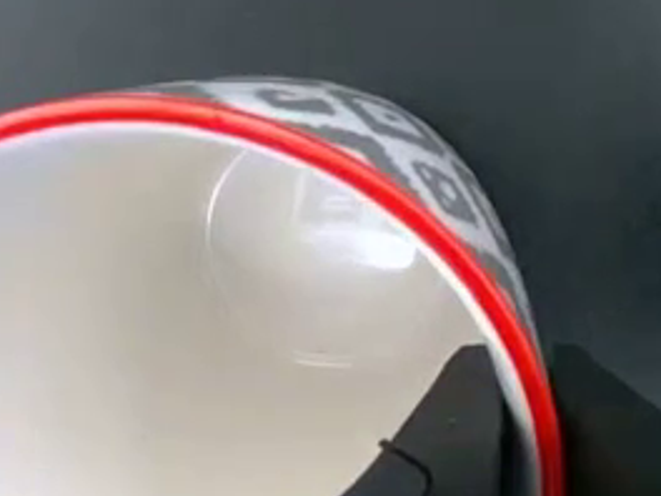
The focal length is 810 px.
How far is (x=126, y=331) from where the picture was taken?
0.474 ft

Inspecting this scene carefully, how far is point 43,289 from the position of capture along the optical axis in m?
0.13

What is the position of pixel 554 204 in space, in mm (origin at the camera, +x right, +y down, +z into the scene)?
(49, -9, 170)

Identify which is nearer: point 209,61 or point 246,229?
point 246,229

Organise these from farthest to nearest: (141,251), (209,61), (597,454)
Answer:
(209,61), (141,251), (597,454)

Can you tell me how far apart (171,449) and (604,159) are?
0.10 metres

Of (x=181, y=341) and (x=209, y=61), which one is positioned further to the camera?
(x=209, y=61)

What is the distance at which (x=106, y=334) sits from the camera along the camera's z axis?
5.59 inches

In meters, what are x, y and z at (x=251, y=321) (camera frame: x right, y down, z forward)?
(-0.014, 0.014, 0.157)

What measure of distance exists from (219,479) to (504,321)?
0.07m

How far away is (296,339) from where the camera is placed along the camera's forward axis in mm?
156

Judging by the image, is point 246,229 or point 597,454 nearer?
point 597,454

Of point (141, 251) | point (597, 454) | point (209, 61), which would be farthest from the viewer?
point (209, 61)

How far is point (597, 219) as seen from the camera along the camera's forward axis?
0.550ft

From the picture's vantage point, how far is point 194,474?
0.14 metres

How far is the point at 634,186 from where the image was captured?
0.16 m

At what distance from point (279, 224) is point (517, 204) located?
5.4cm

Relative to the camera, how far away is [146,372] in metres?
0.14

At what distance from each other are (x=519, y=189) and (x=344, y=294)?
4.8cm

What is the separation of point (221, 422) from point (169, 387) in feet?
0.04

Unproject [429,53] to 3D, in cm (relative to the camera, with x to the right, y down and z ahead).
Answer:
(2.2, -4.3, 17.6)

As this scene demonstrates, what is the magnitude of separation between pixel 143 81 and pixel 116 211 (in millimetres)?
74

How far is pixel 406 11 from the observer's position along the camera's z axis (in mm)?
176
